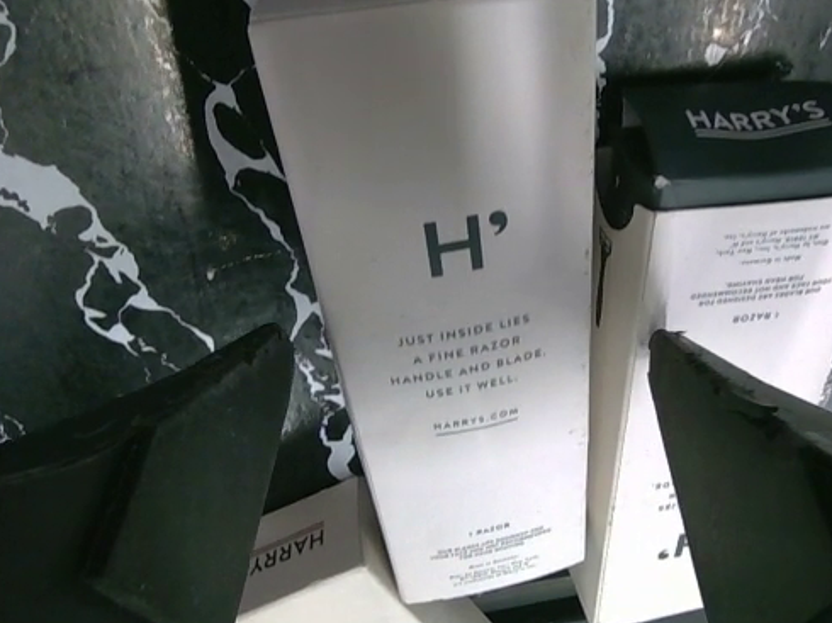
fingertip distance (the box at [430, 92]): 2.4 inches
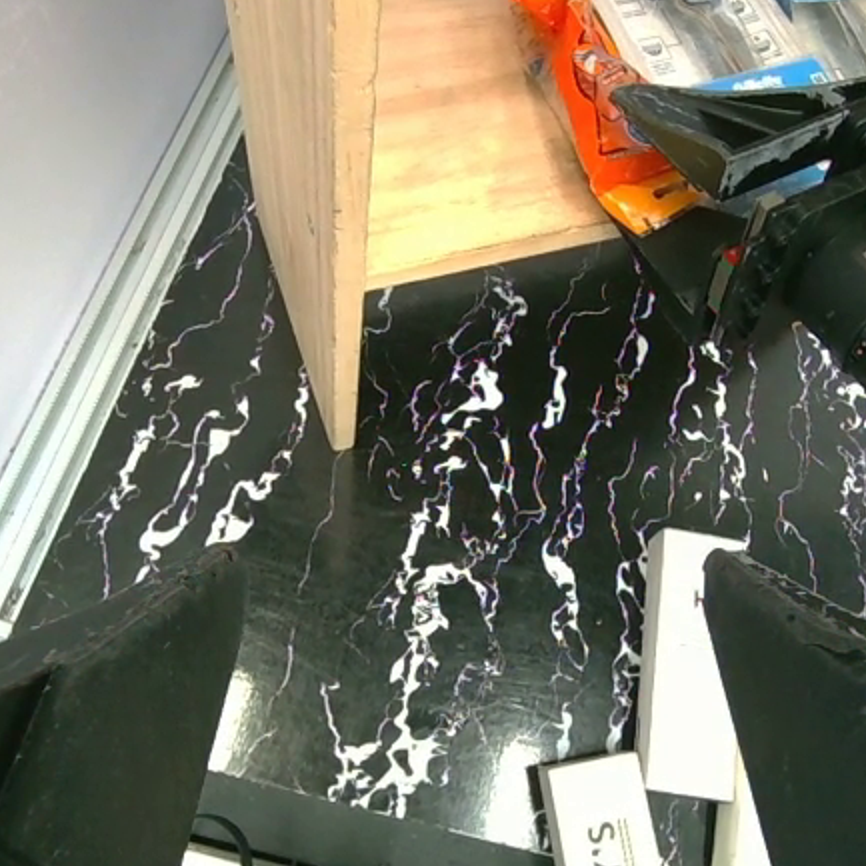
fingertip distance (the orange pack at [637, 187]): 10.2 inches
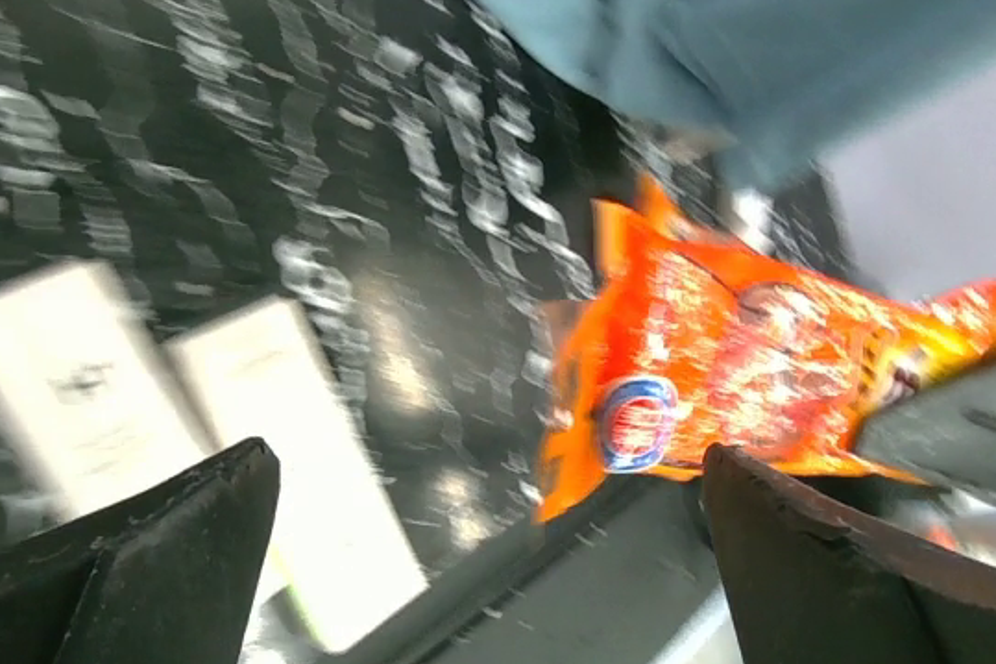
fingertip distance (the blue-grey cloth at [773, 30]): 15.5 inches
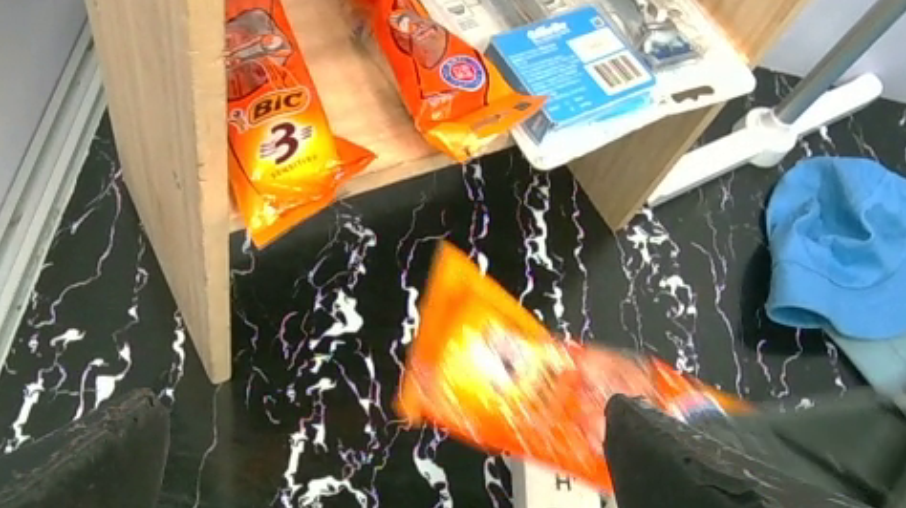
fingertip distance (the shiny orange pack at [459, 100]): 11.2 inches
